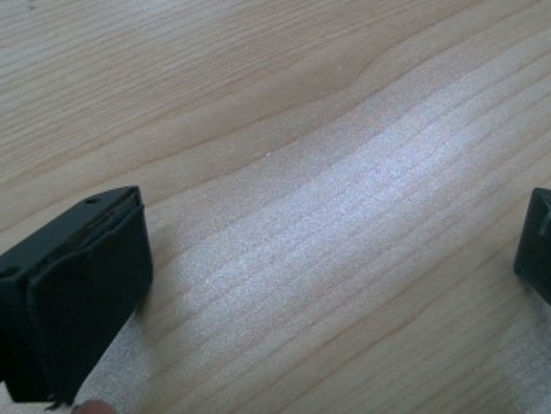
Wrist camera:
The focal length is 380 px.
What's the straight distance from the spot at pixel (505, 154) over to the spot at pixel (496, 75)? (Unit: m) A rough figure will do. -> 0.03m
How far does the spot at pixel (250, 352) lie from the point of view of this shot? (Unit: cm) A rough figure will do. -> 9cm
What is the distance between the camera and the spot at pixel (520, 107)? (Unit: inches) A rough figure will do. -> 5in
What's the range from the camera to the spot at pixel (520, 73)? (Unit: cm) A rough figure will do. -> 12cm
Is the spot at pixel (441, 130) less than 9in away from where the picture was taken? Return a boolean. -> true
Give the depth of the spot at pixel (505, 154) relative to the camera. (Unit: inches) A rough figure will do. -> 4in
